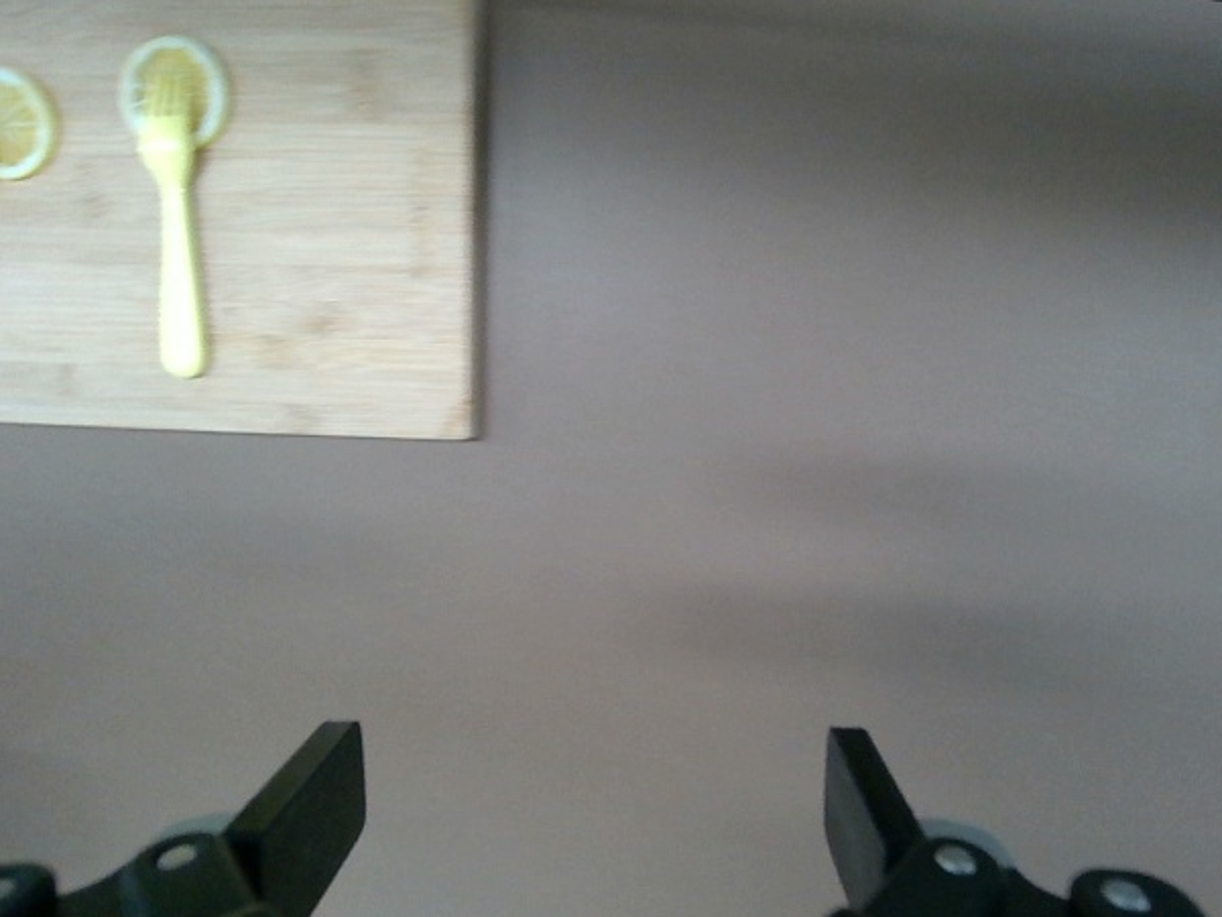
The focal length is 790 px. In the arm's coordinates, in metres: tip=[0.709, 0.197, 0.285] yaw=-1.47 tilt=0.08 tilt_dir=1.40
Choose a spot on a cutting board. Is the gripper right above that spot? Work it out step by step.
Cutting board: pixel (336, 184)
Going straight down, the gripper lands at: (670, 513)
Offset right in the image ~ -0.179 m
Offset up in the image ~ 0.183 m
Image right, in the arm's axes = (cos(yaw), sin(yaw)) = (cos(-1.47), sin(-1.47)) = (0.101, -0.995)
Image up, in the arm's axes = (-sin(yaw), cos(yaw)) = (0.995, 0.101)
Move = offset right * image right + offset up * image up = -0.179 * (0.101, -0.995) + 0.183 * (0.995, 0.101) = (0.164, 0.197) m
Goal = tip + move = (0.709, 0.197) + (0.164, 0.197) = (0.873, 0.394) m
Length of the move = sqrt(0.164**2 + 0.197**2) = 0.256 m
Lined up (within 0.02 m)? 0.256 >= 0.02, so no
